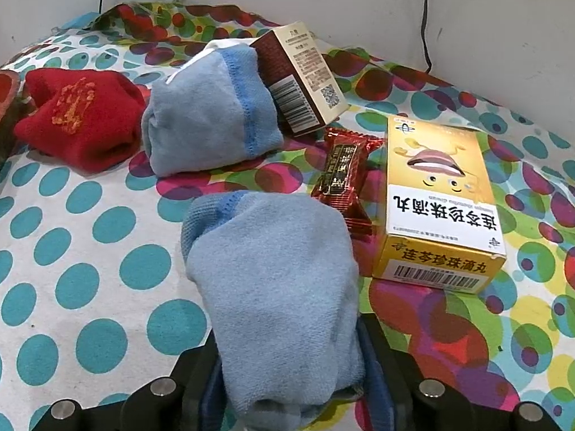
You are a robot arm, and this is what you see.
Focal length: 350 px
Prompt: To crop the red candy wrapper out of the photo while keeping the folded light blue sock near (275, 292), which edge should you trim from: top or bottom?
Response: top

Prompt: If a point cloud filter discards everything beyond a cutoff distance, which of the red candy wrapper or the folded light blue sock near (275, 292) could survive while the other is cut?
Response: the folded light blue sock

Prompt: Measured horizontally, which side edge of the photo is a shorter distance from the dotted cloth near (46, 302): right or left?
Response: left

